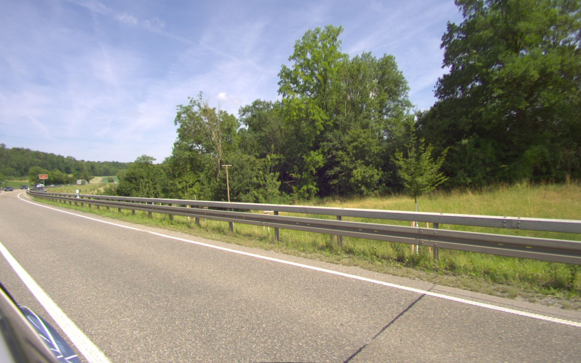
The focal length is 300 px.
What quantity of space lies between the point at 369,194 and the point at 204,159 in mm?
25288

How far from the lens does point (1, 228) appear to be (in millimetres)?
11489

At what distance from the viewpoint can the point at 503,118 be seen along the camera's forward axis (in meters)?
23.9

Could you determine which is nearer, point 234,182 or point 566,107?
point 566,107

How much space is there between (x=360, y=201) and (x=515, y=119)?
54.1 ft

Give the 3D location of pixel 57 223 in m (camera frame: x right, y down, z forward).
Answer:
(-9.79, 1.78, 12.96)

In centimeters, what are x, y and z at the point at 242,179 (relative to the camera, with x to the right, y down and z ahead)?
(-562, -11, 3871)

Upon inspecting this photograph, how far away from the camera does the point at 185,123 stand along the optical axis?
159 ft

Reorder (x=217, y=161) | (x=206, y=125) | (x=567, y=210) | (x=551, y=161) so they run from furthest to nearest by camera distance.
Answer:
(x=206, y=125) → (x=217, y=161) → (x=551, y=161) → (x=567, y=210)

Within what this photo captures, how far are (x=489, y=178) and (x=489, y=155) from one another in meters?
2.04

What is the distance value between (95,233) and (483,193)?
25.8 meters

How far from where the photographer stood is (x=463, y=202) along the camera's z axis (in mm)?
22829

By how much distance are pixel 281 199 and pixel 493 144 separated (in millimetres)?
23330

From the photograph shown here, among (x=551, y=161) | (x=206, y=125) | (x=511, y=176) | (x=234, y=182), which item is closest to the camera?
(x=551, y=161)

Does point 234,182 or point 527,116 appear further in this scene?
point 234,182

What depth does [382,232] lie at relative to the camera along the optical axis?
57.4 feet

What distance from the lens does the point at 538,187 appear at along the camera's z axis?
23.2 meters

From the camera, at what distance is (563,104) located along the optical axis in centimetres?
2165

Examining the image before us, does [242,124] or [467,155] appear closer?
[467,155]

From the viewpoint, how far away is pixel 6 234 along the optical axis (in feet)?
32.1

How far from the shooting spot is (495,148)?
26.9 m

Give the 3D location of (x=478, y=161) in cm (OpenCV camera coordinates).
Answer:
(1682, -166, 2642)

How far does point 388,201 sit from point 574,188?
1315cm
